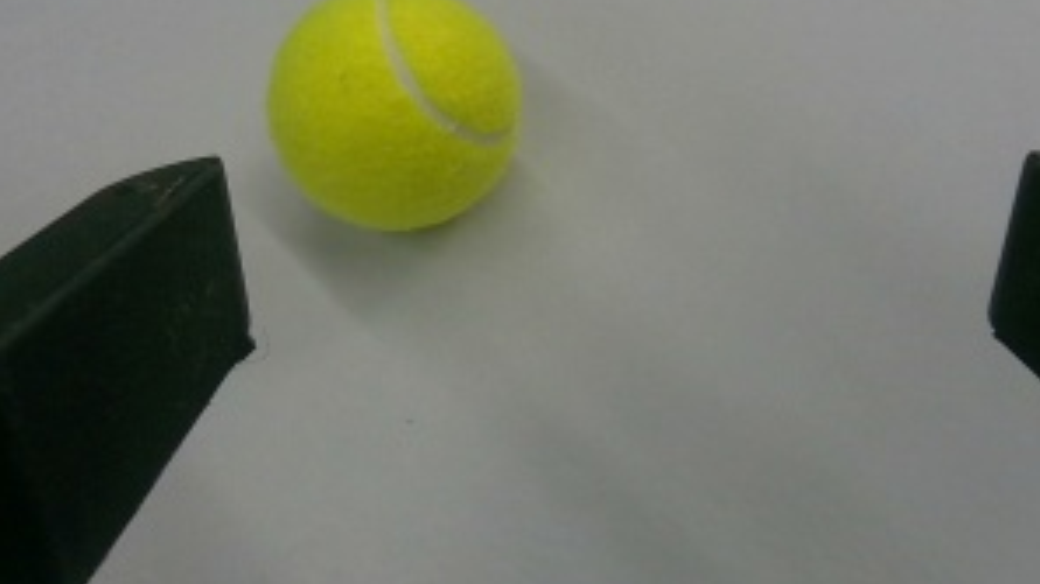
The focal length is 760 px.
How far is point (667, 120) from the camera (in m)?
0.249
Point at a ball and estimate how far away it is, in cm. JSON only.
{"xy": [397, 103], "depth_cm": 17.9}
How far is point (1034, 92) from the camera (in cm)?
25.4
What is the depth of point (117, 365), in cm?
6.7
